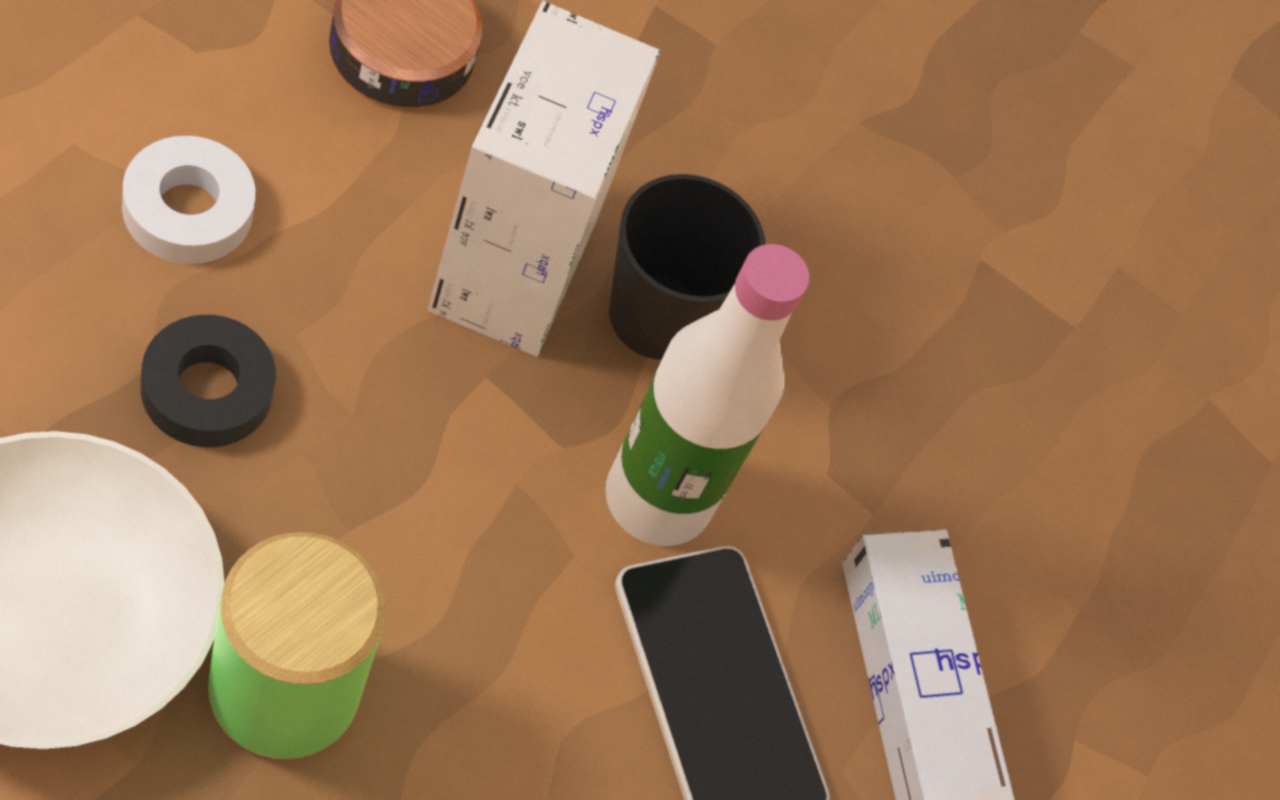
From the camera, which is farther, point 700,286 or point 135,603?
point 700,286

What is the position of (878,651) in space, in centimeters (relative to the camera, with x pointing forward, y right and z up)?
(115.8, 12.4, -13.0)

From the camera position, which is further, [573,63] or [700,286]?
[700,286]

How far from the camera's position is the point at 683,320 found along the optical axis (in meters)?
1.185

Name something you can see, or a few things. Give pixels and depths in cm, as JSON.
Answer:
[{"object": "bottle", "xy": [707, 405], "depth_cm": 105.9}, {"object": "cup", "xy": [679, 253], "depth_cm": 124.4}]

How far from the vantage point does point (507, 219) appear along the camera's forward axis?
1124 mm

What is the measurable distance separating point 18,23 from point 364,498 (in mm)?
345

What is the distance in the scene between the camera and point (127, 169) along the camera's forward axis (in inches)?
47.19

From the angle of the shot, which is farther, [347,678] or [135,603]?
[135,603]

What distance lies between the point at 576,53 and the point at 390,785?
37.5cm

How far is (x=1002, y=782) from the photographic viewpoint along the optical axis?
112.1cm

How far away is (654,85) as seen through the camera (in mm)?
1328

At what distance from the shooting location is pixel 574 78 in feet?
3.663

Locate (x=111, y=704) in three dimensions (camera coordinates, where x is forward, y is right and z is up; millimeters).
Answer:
(1064, -252, -145)

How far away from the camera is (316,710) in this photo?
3.370 ft

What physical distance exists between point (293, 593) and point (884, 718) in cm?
32.8

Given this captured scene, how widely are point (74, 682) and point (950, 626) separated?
441mm

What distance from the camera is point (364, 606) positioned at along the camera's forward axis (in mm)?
1012
